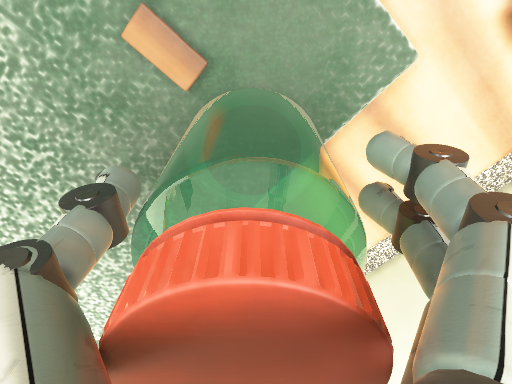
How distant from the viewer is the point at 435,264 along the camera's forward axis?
8.9 cm

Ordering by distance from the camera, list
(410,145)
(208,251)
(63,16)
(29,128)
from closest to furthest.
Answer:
(208,251)
(410,145)
(63,16)
(29,128)

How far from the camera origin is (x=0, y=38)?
0.494 feet

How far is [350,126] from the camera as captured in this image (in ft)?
0.60

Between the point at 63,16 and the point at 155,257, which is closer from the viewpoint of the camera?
the point at 155,257

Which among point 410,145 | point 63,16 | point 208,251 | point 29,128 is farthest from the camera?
point 29,128

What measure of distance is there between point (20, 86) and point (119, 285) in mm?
156

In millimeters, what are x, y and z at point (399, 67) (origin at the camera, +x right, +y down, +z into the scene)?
(75, -65, 158)

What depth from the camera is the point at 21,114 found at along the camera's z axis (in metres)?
0.17

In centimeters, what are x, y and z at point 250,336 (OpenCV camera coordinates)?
(-0.1, 2.9, 6.1)

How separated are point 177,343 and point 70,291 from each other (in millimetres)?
42

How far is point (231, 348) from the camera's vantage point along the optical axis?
63 millimetres

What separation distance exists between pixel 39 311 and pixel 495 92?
0.23 meters

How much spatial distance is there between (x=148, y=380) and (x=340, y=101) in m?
0.15

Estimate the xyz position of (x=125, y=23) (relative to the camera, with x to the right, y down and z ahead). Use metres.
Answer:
(-0.064, -0.083, 0.147)

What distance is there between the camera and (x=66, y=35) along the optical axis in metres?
0.15

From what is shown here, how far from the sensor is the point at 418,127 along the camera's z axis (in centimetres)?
18.3

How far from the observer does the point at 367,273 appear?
1.25m

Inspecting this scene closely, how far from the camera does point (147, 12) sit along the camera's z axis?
0.467 ft

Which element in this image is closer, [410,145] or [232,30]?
[410,145]

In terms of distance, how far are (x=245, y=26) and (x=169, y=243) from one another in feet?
0.40

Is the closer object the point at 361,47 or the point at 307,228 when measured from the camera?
the point at 307,228

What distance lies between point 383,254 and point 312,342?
1257 mm
